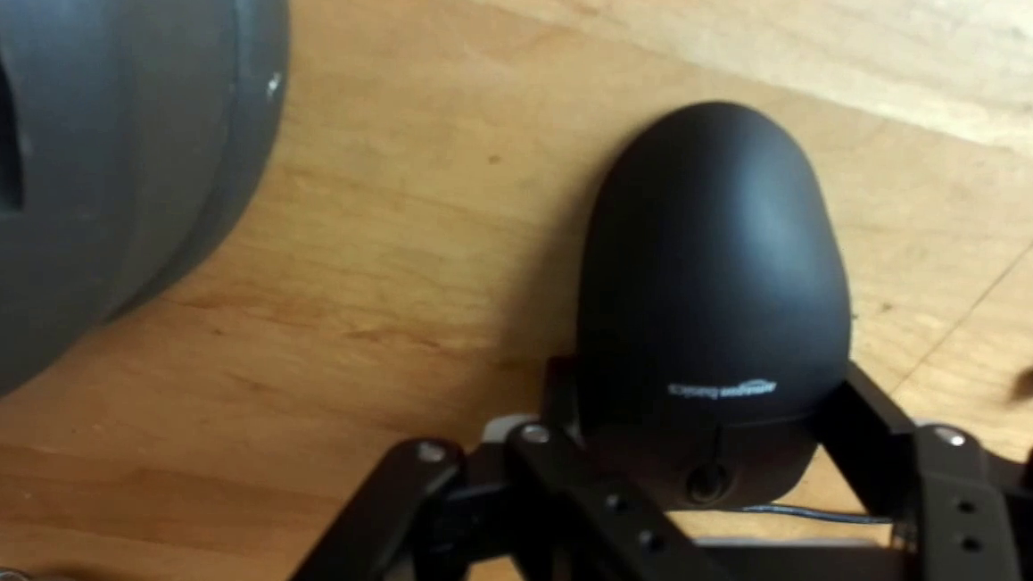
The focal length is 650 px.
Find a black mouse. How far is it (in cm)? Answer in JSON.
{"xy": [715, 311], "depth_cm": 12.5}
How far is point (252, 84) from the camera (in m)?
0.121
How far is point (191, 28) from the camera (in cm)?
10.1
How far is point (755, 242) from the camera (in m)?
0.122
